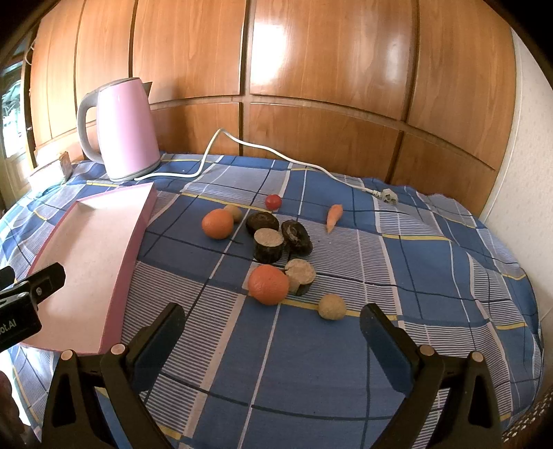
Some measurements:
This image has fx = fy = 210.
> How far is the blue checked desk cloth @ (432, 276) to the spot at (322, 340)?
About 20.6 cm.
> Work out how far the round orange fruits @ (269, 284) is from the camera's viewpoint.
About 18.9 cm.
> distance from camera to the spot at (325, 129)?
About 44.1 cm.
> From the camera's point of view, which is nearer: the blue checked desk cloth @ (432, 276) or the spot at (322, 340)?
The spot at (322, 340).
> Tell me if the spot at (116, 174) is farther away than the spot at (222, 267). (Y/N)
Y.
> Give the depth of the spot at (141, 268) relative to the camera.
About 21.9 cm.
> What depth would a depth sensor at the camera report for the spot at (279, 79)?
About 38.4 cm.
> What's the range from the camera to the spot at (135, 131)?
About 35.0 cm.
